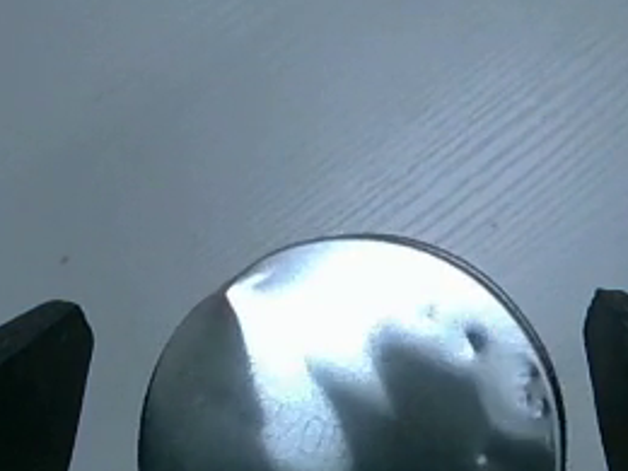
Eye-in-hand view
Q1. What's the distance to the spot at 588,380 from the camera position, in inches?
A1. Close to 10.6 inches.

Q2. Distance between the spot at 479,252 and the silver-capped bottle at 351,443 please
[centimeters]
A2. About 15.8 centimeters apart.

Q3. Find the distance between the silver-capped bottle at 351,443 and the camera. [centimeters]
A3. I'd say 12.6 centimeters.

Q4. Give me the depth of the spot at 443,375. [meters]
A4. Its depth is about 0.125 meters.

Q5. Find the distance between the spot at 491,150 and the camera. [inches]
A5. It's 11.0 inches away.

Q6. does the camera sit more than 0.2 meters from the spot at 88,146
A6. yes

